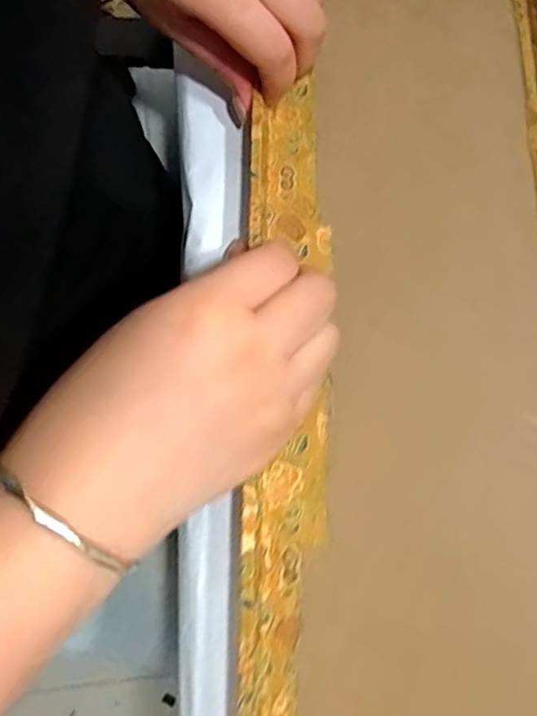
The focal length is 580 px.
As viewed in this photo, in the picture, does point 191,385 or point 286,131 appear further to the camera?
point 286,131

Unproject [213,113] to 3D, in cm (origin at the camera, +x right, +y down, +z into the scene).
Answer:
(-3.3, -14.3, 31.9)

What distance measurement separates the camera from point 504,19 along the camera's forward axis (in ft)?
0.963

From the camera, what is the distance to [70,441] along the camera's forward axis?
227 mm

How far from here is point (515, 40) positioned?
294 millimetres

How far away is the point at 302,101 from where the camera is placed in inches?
12.28

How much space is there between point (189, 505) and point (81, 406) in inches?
2.14

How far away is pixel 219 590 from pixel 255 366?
0.130m

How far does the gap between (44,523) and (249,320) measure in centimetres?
9.5

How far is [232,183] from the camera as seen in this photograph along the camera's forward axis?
315 mm

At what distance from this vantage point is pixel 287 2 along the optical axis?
0.240 meters

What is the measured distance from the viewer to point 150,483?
0.229 m

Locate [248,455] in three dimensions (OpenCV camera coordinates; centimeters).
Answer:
(-0.6, 3.4, 24.1)

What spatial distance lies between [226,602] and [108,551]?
0.095 metres

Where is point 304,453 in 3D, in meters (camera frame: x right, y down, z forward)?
(0.019, 0.042, 0.301)

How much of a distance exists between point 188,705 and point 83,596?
0.383 ft

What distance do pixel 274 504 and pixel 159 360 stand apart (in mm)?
112

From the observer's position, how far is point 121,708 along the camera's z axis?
41.24 inches

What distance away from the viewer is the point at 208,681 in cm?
31.4
